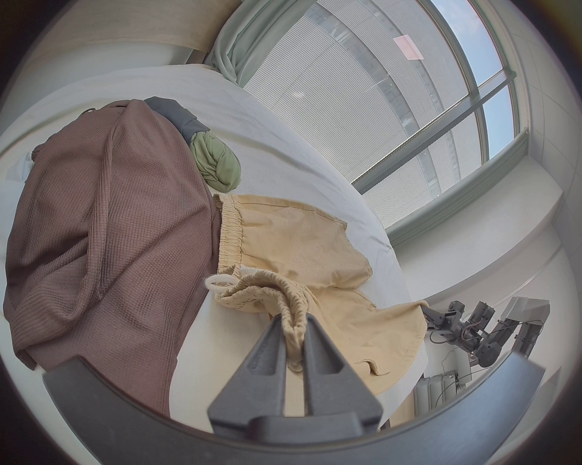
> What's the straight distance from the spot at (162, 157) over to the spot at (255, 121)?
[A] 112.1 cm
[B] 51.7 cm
[B] 51.7 cm
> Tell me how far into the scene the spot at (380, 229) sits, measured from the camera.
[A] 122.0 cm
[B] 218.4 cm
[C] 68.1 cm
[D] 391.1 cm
[A] 122.0 cm
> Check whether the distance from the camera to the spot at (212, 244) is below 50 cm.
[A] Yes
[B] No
[A] Yes
